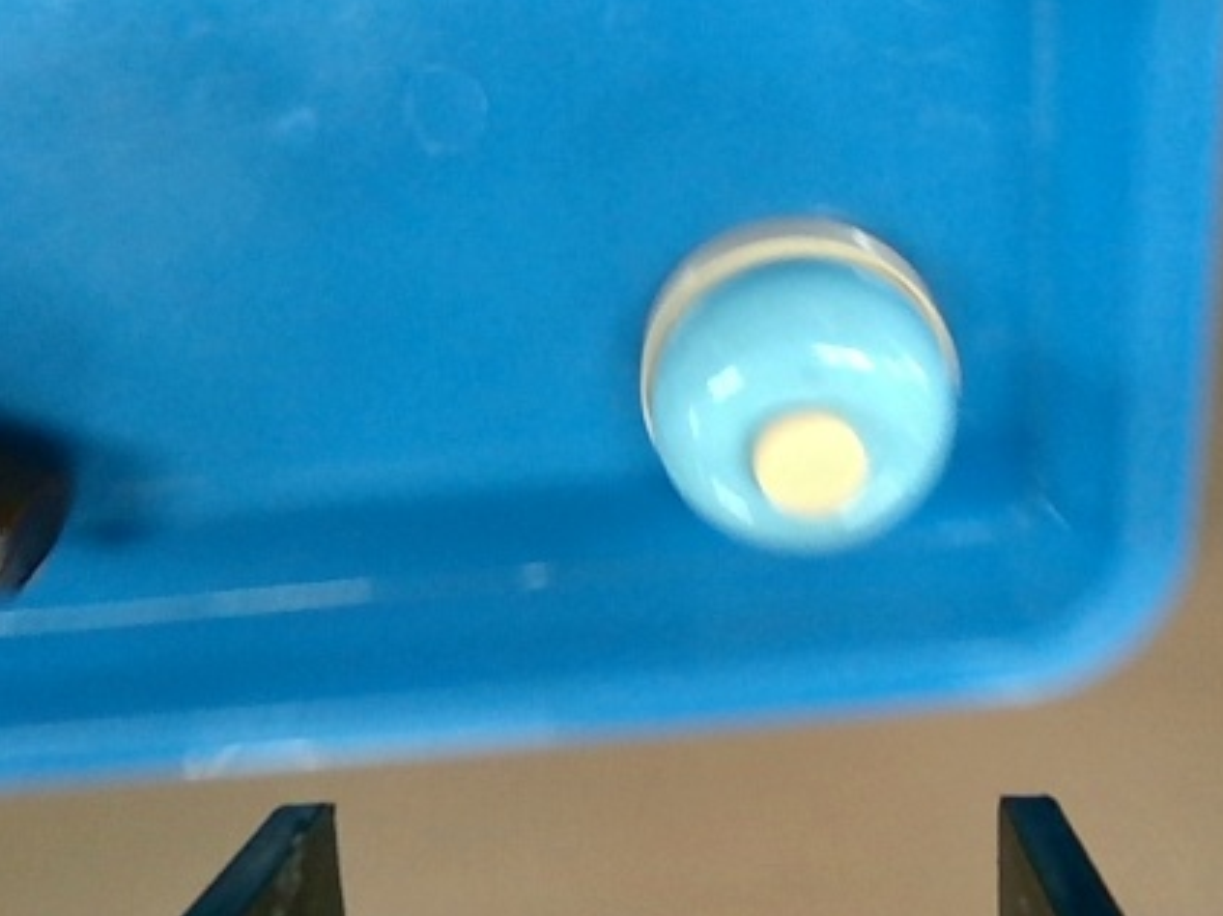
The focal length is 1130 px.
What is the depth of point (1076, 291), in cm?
21.9
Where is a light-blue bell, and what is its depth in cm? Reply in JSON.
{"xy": [798, 381], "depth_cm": 20.0}
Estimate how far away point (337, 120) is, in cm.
21.4
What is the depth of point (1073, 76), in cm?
20.5
